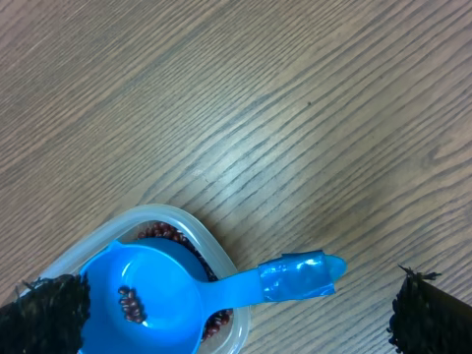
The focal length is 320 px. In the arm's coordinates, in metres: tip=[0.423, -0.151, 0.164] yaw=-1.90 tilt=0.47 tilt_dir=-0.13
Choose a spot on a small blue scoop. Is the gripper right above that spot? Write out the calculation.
Small blue scoop: pixel (152, 265)
Going straight down, the gripper lands at: (266, 224)
Offset right in the image ≈ -0.081 m
Offset up in the image ≈ -0.028 m
Image right, in the arm's axes = (cos(yaw), sin(yaw)) = (cos(-1.90), sin(-1.90)) = (-0.323, -0.946)
Image up, in the arm's axes = (-sin(yaw), cos(yaw)) = (0.946, -0.323)
Move = offset right × image right + offset up × image up = -0.081 × (-0.323, -0.946) + (-0.028) × (0.946, -0.323) = (0.000, 0.086) m
Target = tip + move = (0.423, -0.151) + (0.000, 0.086) = (0.423, -0.065) m
Distance to move = √(0.000² + 0.086²) = 0.086 m
Lined up (within 0.02 m)? 0.086 ≥ 0.02, so no
